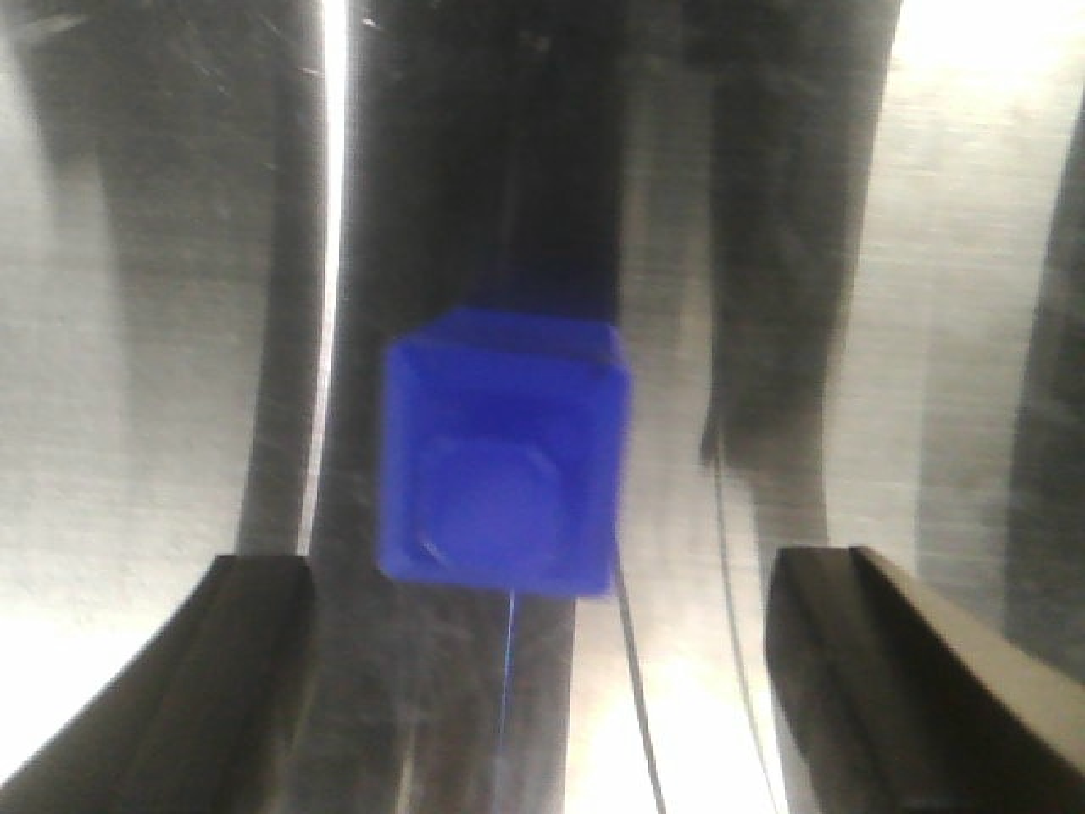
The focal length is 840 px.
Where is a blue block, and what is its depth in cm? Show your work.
Location: (506, 406)
Endpoints: (384, 439), (620, 462)
Size in pixels = √((620 − 384)² + (462 − 439)²) = 237 px
True size ≈ 4.3 cm
Depth = focal length × true size / size in pixels = 840 × 4.3 / 237 = 15.2 cm
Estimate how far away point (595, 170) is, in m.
0.216
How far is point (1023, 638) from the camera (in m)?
0.222
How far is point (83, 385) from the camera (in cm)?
23.2
